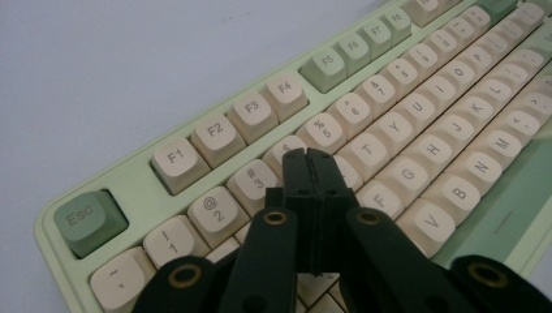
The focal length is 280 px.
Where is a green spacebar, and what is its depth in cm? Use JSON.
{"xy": [487, 236], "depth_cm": 10.8}
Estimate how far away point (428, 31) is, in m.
0.169
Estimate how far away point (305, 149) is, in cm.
11.9
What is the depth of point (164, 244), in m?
0.098
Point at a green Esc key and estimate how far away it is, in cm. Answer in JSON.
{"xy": [89, 218], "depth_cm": 9.8}
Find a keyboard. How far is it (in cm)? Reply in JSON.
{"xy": [417, 95], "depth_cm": 14.0}
